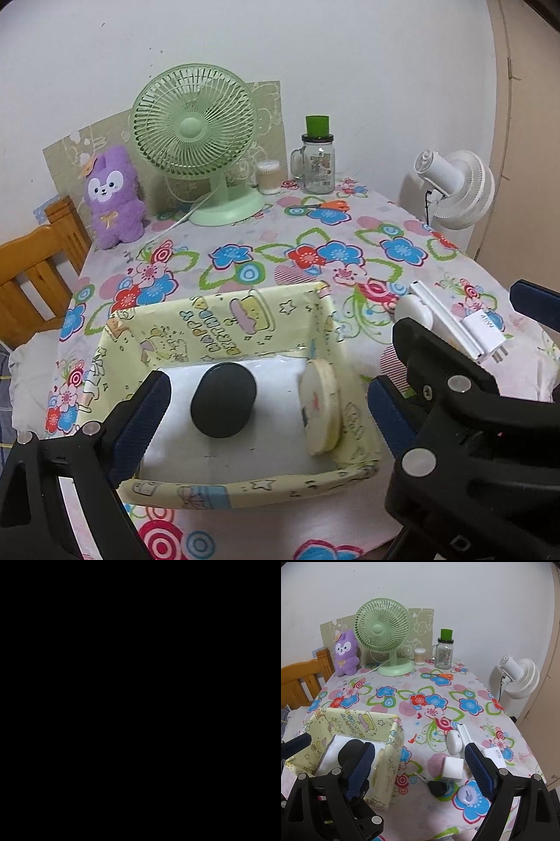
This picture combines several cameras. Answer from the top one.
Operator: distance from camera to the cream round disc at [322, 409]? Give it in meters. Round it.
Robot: About 0.16m from the camera.
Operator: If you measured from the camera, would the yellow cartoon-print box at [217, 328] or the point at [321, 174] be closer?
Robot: Pretty sure it's the yellow cartoon-print box at [217, 328].
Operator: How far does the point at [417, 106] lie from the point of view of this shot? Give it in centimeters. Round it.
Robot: It's about 66cm away.
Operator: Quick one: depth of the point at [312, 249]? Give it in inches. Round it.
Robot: Looks like 17in.
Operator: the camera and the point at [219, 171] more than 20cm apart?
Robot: yes
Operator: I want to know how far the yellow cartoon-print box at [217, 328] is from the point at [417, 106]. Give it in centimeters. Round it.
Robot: About 93cm apart.
